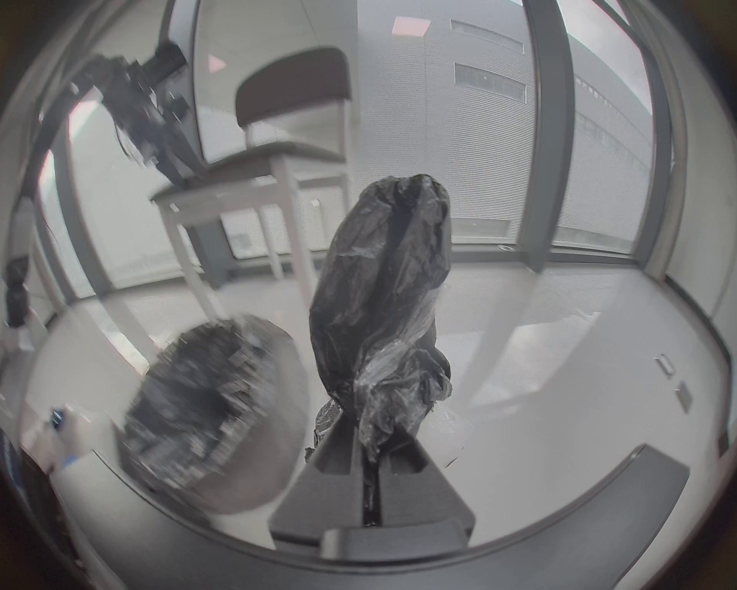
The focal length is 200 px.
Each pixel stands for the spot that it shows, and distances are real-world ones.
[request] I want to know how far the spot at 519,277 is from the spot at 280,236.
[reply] approximately 106.3 centimeters
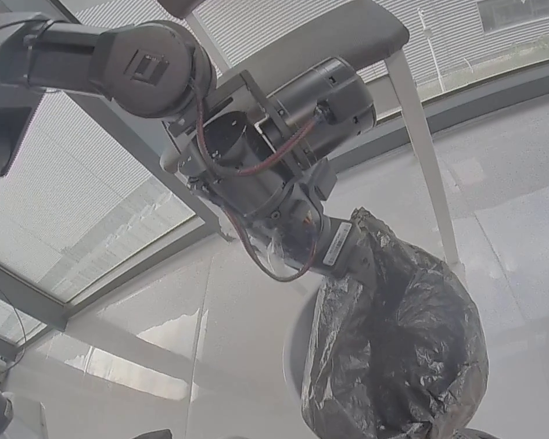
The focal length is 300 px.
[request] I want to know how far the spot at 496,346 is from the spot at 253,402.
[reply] approximately 50.6 centimeters
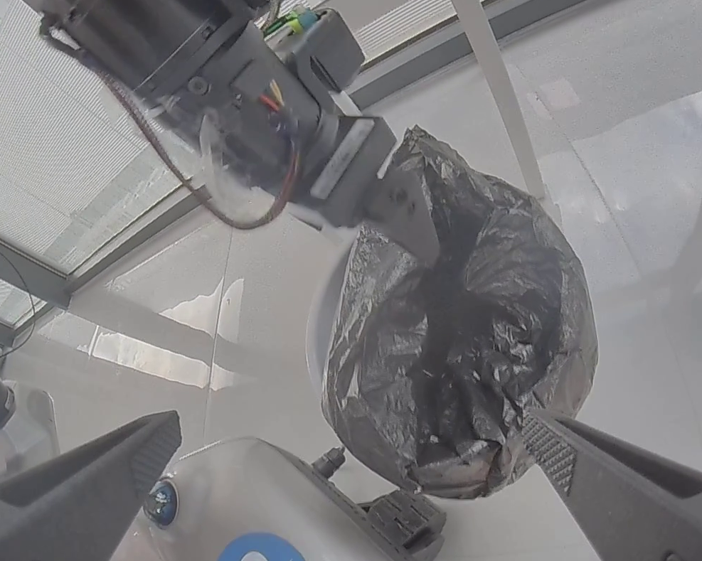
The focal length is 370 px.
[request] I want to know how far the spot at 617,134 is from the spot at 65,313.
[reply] approximately 213.2 centimeters
